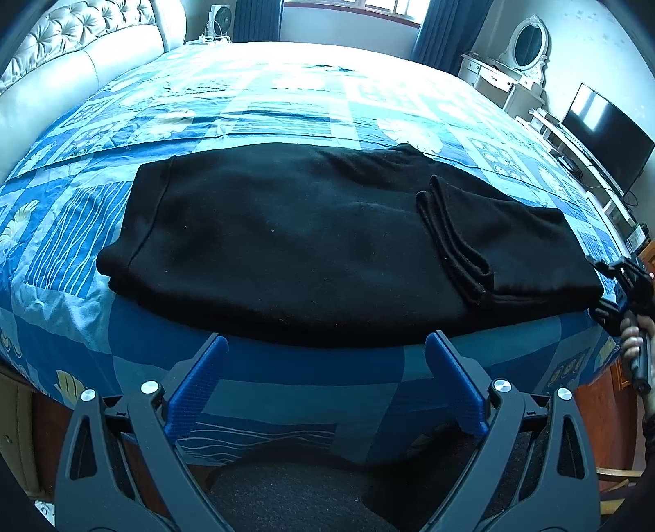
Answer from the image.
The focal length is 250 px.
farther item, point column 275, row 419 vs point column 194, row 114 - point column 194, row 114
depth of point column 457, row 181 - 278 millimetres
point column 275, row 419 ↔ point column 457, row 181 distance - 323 millimetres
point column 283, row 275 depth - 162 millimetres
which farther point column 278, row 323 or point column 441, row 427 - point column 441, row 427
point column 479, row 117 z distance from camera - 595 millimetres
